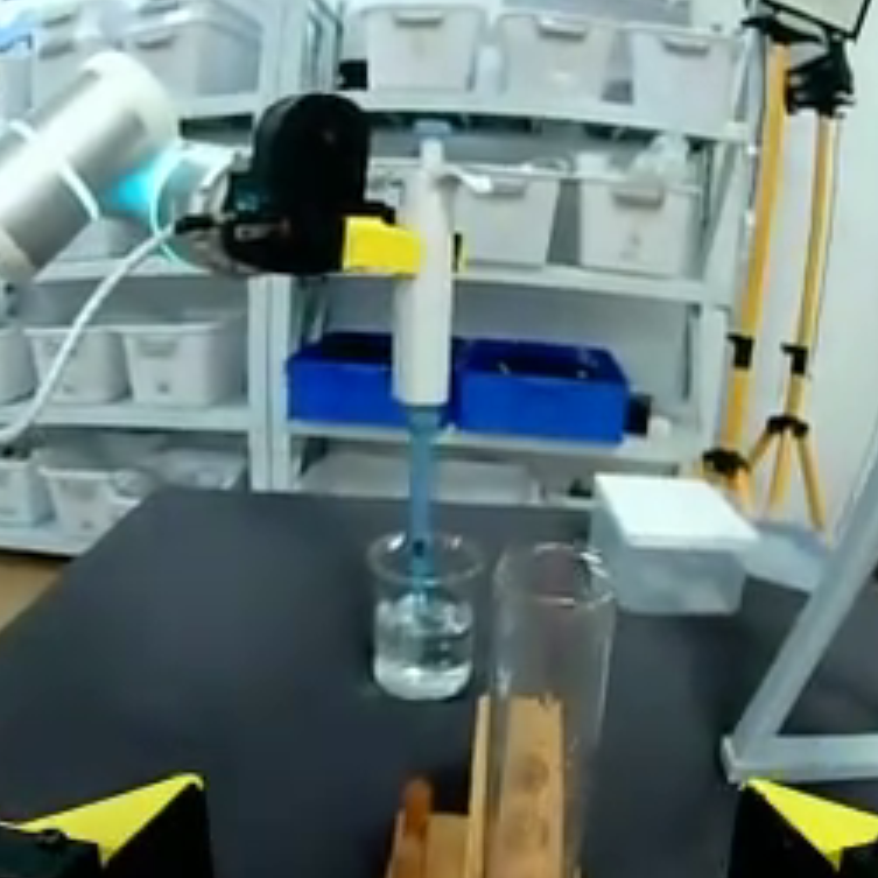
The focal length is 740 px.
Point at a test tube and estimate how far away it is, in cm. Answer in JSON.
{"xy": [536, 795], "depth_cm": 12.9}
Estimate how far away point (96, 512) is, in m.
1.948
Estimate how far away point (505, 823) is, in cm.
13.3
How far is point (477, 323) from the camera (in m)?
2.298
